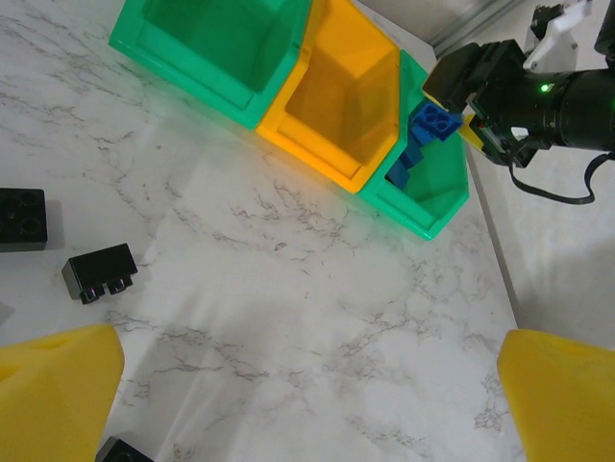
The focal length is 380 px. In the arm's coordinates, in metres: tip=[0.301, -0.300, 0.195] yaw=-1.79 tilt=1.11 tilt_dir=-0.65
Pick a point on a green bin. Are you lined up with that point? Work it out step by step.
Green bin: at (229, 52)
Going straight down, the gripper lands at: (117, 376)
Error right in the image: about 0.037 m
Error up in the image: about 0.293 m
Image right, in the arm's axes = (cos(yaw), sin(yaw)) = (cos(-1.79), sin(-1.79)) = (-0.217, -0.976)
Image up, in the arm's axes = (-sin(yaw), cos(yaw)) = (0.976, -0.217)
Move = error right * image right + error up * image up = 0.037 * (-0.217, -0.976) + 0.293 * (0.976, -0.217) = (0.278, -0.100) m
New position = tip + move = (0.301, -0.300) + (0.278, -0.100) = (0.579, -0.400) m
Distance to move = sqrt(0.278^2 + (-0.100)^2) = 0.295 m
Lined up (within 0.02 m)? 0.295 >= 0.02, so no
